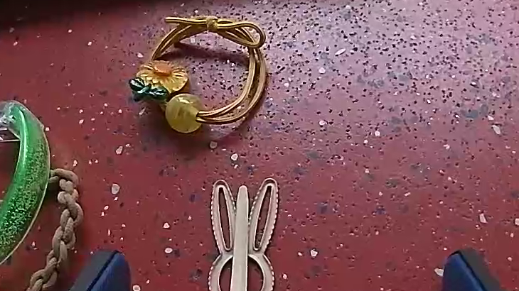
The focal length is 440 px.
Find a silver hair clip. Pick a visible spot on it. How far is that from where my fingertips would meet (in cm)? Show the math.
Where the fingertips would meet: pixel (287, 258), depth ≈ 12.9 cm
Silver hair clip: pixel (250, 234), depth ≈ 13.1 cm
Forward = object depth − fingertip depth = 13.1 − 12.9 = 0.2 cm
Right of the fingertips ≈ -1.1 cm
Down from the fingertips ≈ -0.7 cm
Total distance = √(forward² + right² + down²) = √(0.2² + (-1.1)² + (-0.7)²) = 1.3 cm
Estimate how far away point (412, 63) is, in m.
0.16
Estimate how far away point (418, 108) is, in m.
0.15
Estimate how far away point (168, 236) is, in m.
0.13
